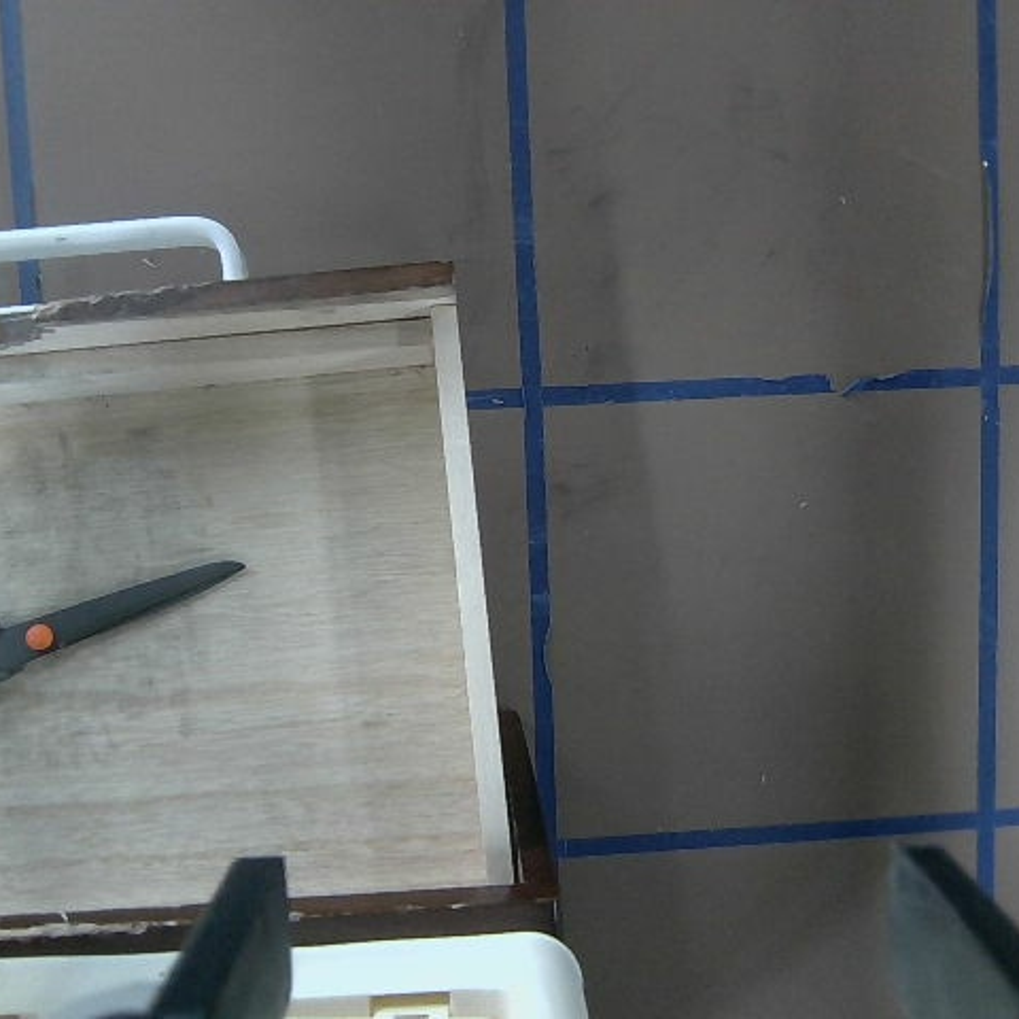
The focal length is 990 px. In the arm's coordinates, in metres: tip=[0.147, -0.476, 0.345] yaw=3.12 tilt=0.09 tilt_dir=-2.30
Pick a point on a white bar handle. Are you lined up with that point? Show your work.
White bar handle: pixel (170, 232)
Where the gripper would land: (500, 601)
Offset right in the picture ≈ -0.120 m
Offset up in the picture ≈ 0.153 m
Picture right, in the arm's axes = (cos(yaw), sin(yaw)) = (cos(3.12), sin(3.12)) = (-1.000, 0.022)
Picture up, in the arm's axes = (-sin(yaw), cos(yaw)) = (-0.022, -1.000)
Move = offset right × picture right + offset up × picture up = -0.120 × (-1.000, 0.022) + 0.153 × (-0.022, -1.000) = (0.117, -0.156) m
New position = tip + move = (0.147, -0.476) + (0.117, -0.156) = (0.264, -0.632) m
Length of the move = √(0.117² + (-0.156)²) = 0.195 m
Lined up (within 0.02 m)? 0.195 ≥ 0.02, so no
